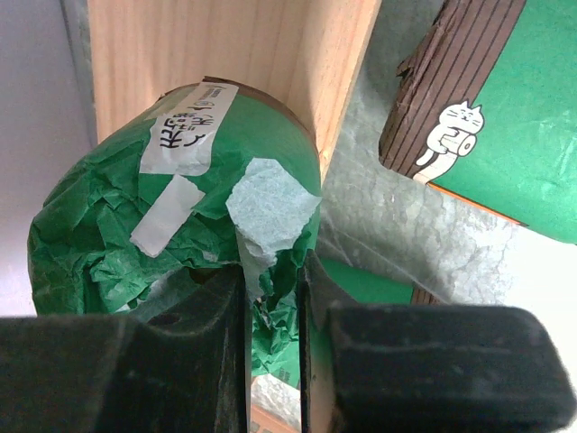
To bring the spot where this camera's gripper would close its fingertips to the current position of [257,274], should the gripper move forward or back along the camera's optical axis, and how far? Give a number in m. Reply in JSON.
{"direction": "back", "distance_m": 0.038}

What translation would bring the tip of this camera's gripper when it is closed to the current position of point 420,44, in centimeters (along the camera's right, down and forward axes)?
(5.8, -9.1, 0.5)

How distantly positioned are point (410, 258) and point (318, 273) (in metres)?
0.227

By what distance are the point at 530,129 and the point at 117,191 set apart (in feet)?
0.531

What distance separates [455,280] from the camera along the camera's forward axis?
30.6 cm

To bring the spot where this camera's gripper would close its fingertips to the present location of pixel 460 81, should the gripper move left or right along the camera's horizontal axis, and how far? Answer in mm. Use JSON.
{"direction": "right", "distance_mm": 73}

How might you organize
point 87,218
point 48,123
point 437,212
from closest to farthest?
point 87,218
point 437,212
point 48,123

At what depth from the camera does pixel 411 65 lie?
0.158 metres

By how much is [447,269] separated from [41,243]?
28.9 cm

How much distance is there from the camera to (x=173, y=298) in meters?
0.116

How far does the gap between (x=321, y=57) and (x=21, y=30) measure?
1.041 ft

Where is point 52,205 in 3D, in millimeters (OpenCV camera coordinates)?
(-74, -3, 107)

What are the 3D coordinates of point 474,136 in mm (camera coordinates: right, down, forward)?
(81, -35, 160)

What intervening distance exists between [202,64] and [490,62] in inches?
6.83

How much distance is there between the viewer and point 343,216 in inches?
12.68

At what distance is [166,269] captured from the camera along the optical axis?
109 mm

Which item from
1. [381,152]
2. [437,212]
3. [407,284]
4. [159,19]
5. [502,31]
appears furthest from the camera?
[407,284]

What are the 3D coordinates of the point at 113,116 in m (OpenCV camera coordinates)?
(-0.150, -0.080, 0.290)

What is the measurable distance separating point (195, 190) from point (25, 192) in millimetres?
398

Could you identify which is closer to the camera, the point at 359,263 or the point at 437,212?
the point at 437,212

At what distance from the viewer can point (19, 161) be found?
1.231 ft

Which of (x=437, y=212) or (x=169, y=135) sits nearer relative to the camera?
(x=169, y=135)

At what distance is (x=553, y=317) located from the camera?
0.285 metres

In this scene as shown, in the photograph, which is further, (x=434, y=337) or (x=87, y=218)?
(x=87, y=218)

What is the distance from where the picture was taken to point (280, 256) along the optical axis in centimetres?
11.6

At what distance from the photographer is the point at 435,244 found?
0.978 ft

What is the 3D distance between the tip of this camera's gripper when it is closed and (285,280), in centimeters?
3.7
